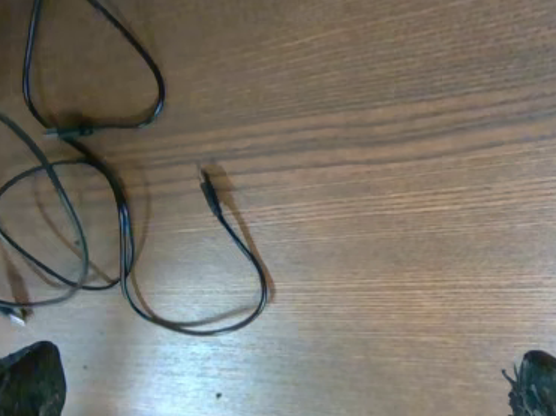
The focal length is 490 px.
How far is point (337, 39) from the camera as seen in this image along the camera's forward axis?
0.235 m

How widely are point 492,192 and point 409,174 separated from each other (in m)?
0.040

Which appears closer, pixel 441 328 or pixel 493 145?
pixel 493 145

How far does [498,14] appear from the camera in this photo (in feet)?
0.668

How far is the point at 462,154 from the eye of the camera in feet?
0.753

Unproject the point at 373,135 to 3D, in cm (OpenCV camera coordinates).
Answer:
(4.9, -3.7, 24.4)

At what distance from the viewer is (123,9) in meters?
0.278

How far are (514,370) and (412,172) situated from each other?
12.0 centimetres

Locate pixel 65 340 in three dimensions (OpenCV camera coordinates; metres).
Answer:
(-0.174, 0.108, 0.405)

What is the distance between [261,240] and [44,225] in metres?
0.181

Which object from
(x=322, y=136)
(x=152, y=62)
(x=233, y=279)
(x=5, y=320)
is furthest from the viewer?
(x=5, y=320)

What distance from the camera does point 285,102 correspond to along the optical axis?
0.843ft

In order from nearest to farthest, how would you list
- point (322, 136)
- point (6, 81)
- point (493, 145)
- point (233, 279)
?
point (493, 145), point (322, 136), point (233, 279), point (6, 81)

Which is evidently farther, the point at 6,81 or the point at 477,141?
the point at 6,81

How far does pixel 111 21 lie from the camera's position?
0.283m

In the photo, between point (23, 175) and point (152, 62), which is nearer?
point (152, 62)

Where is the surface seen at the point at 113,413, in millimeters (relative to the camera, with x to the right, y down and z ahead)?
(-137, 171, 412)

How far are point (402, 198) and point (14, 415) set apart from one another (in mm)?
203

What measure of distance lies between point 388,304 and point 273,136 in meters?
0.114

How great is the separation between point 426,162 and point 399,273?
64 millimetres

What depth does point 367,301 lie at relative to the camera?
278 mm

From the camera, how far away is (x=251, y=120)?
269mm

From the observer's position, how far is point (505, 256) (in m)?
0.238
